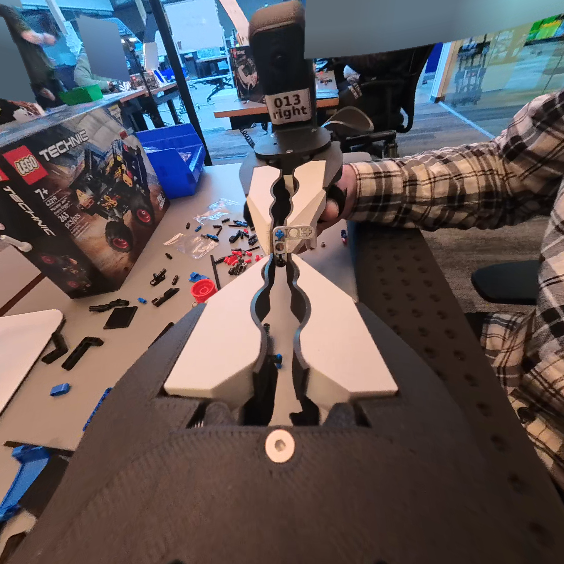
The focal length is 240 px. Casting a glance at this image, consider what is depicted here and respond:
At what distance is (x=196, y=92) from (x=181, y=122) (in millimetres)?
1948

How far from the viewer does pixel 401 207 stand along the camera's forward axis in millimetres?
306

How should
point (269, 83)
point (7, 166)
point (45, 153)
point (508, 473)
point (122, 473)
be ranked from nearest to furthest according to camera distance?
point (122, 473) → point (508, 473) → point (269, 83) → point (7, 166) → point (45, 153)

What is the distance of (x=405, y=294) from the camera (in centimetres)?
25.7

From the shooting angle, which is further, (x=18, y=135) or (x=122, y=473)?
(x=18, y=135)

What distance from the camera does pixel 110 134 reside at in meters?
0.362

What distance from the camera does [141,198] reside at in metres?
0.423

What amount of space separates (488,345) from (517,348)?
0.079m

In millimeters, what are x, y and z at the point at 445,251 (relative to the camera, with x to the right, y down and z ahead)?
(924, -172, 1340)

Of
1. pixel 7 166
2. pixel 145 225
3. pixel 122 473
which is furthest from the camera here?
pixel 145 225

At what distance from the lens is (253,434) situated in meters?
0.051

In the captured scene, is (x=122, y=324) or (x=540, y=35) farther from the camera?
(x=540, y=35)

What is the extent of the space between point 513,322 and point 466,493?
16.26 inches

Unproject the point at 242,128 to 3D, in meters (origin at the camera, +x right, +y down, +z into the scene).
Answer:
(-0.267, -1.042, 1.609)

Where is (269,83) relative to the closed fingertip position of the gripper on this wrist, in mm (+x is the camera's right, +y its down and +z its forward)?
(-11, -150, 46)

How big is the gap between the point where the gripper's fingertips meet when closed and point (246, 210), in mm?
94

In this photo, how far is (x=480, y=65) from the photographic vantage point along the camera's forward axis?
300.5 cm

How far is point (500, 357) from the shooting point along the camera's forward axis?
10.40 inches

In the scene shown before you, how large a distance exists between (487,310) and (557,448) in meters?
1.092

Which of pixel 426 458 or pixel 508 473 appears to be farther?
pixel 508 473

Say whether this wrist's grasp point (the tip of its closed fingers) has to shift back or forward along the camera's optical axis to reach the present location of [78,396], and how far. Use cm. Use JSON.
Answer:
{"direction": "forward", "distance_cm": 9.2}

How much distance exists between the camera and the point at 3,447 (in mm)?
217

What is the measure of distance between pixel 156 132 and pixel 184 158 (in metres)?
0.104

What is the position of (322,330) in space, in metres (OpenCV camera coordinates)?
(0.014, 0.017, 0.082)

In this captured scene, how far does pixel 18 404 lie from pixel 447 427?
0.376 m

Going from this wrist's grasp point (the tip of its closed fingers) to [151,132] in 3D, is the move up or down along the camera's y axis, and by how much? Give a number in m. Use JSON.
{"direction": "up", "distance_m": 0.373}

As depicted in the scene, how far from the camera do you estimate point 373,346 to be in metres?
0.076
